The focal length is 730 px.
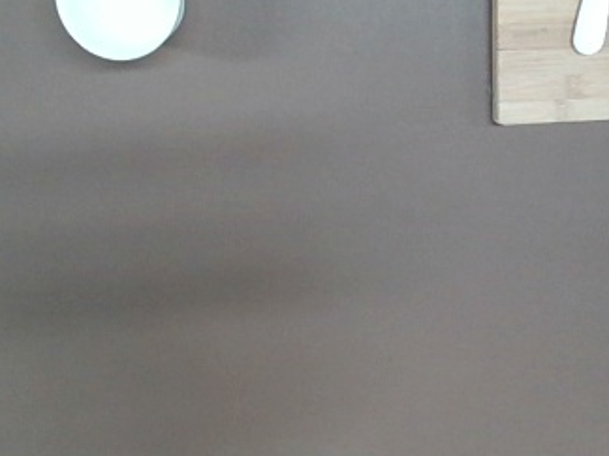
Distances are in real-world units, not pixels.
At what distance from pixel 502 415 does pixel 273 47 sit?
35.6 centimetres

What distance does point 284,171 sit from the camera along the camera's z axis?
1.837 ft

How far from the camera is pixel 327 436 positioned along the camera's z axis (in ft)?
2.017

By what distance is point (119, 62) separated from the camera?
543 mm

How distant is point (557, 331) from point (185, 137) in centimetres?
33.7

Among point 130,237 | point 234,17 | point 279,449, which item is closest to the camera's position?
point 234,17

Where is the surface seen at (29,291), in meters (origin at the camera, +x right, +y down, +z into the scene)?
(-0.217, 0.051, 0.587)

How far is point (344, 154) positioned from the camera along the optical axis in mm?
556

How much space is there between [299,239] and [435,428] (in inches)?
7.97

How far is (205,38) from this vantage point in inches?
21.16

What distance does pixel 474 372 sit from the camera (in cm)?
59.8

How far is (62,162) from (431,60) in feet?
0.943

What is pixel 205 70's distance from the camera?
0.543 meters

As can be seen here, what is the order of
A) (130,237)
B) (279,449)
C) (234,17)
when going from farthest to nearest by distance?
(279,449), (130,237), (234,17)

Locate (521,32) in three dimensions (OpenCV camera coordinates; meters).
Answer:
(0.159, -0.143, 0.524)

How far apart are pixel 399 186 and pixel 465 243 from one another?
7.0 cm

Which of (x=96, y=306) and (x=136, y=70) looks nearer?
(x=136, y=70)

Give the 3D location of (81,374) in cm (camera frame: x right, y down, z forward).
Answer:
(-18.1, 12.0, 60.3)

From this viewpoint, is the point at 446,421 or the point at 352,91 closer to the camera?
the point at 352,91

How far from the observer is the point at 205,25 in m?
0.535

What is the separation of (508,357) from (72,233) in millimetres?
364

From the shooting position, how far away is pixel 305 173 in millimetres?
560

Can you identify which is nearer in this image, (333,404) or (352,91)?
(352,91)
